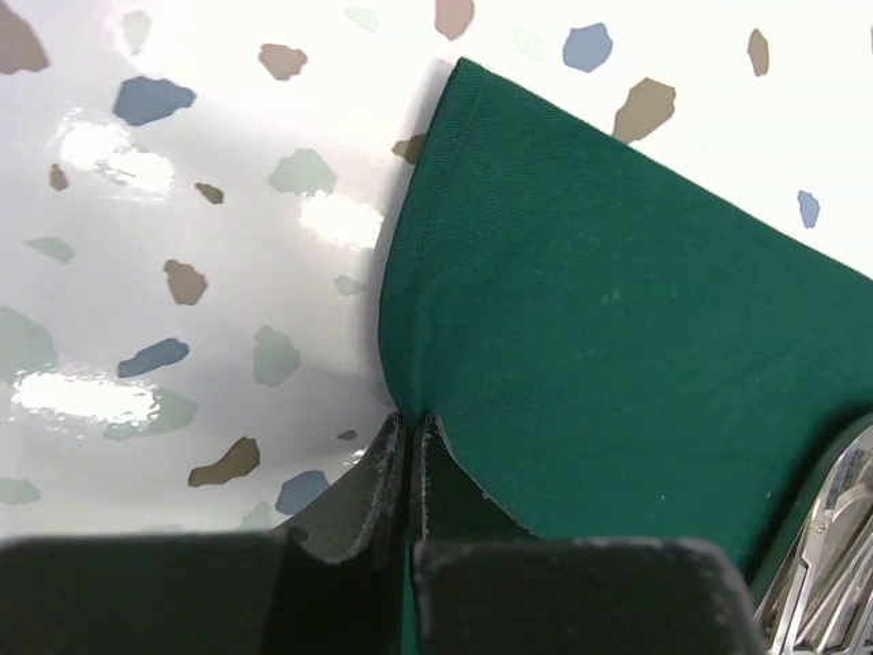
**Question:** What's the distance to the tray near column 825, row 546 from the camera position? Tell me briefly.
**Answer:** Approximately 0.215 meters.

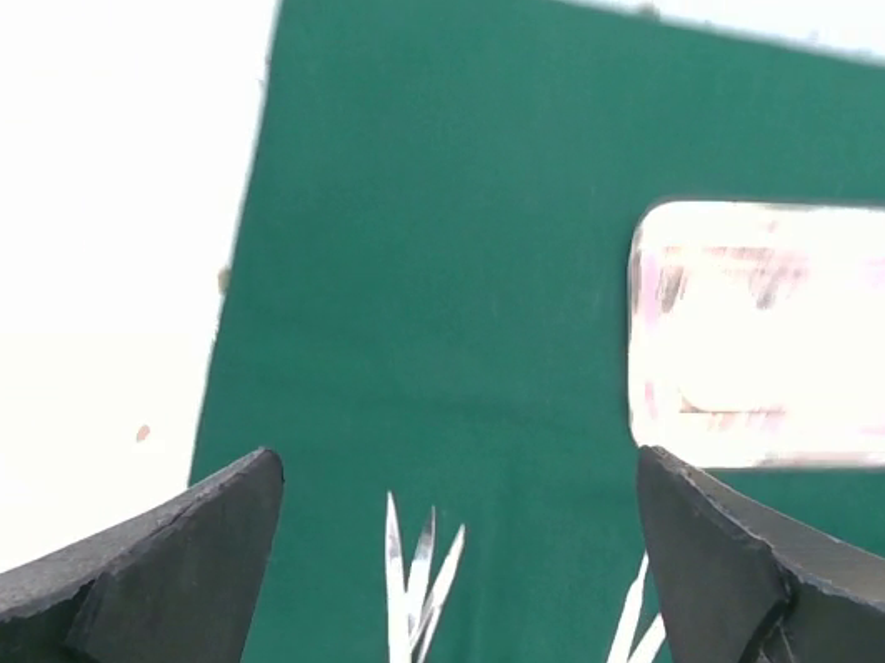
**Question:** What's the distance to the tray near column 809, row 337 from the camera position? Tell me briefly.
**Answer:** Approximately 0.432 meters.

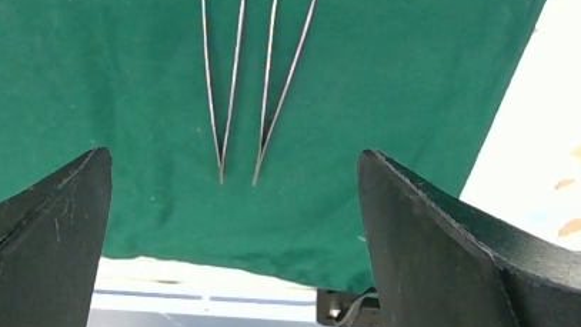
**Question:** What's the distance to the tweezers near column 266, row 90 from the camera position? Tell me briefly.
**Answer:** Approximately 0.267 meters.

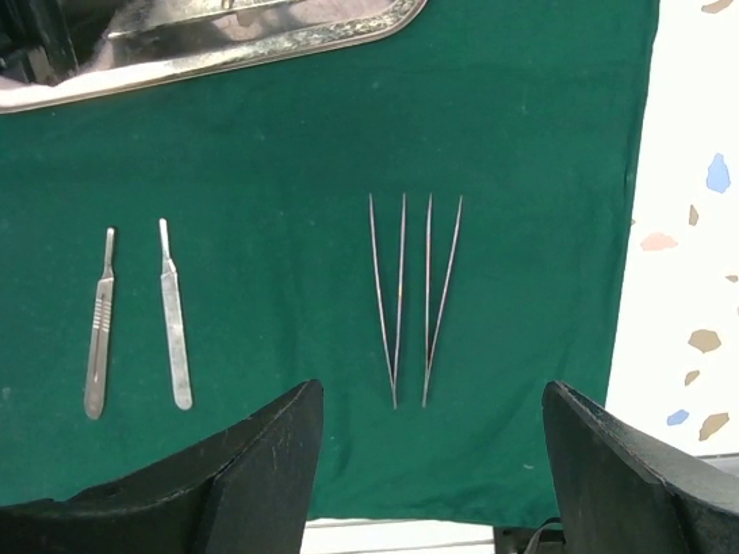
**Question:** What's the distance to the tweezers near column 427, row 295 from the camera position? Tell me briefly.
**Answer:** Approximately 0.299 meters.

